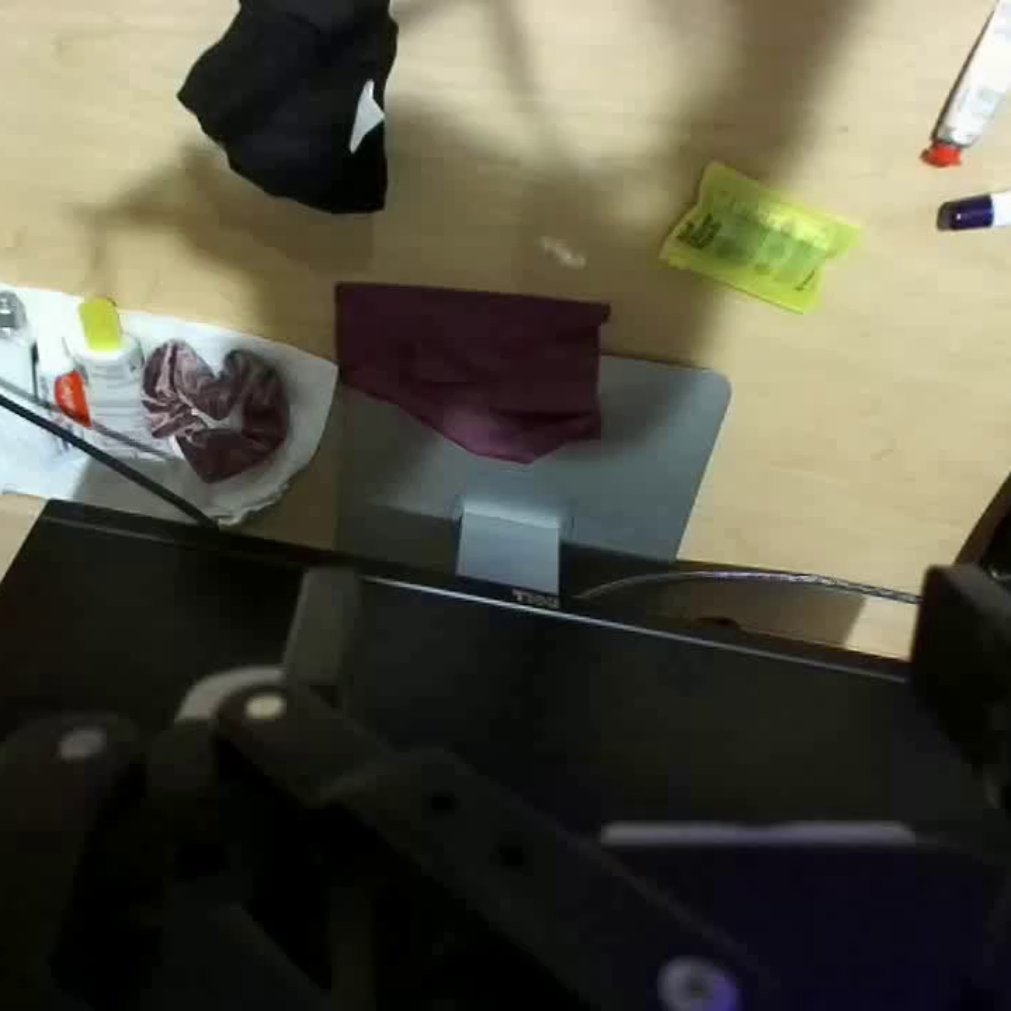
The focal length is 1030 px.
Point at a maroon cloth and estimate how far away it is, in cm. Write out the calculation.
Position in the image: (478, 360)
Edges: (339, 362), (595, 385)
Size in the image = sqrt((595 - 339)^2 + (385 - 362)^2) = 257 px
Real size: about 16.4 cm
Distance from the camera = focal length * real size / size in the image = 1030 * 16.4 / 257 = 65.7 cm
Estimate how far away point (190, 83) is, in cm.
53.1
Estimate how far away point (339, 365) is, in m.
0.669
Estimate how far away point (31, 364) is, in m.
0.667
